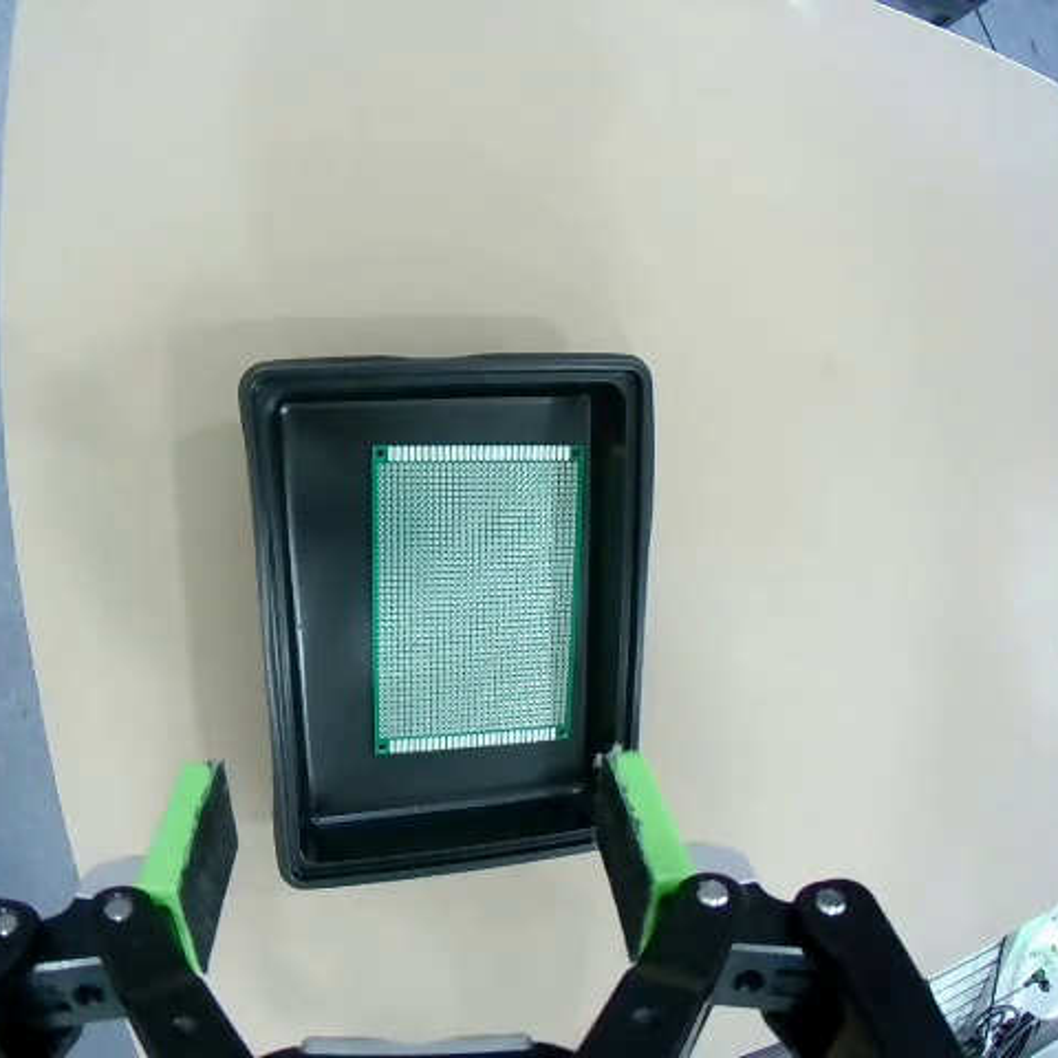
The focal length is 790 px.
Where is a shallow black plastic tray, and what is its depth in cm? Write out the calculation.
Location: (358, 814)
Edge pixels: (262, 626), (642, 596)
Span in pixels = √((642 - 262)² + (626 - 596)²) = 381 px
Physical span ≈ 13.3 cm
Depth = focal length · physical span / span in pixels = 790 · 13.3 / 381 = 27.6 cm
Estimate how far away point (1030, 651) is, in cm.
36.8
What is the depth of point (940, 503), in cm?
33.2
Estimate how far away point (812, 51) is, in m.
0.277
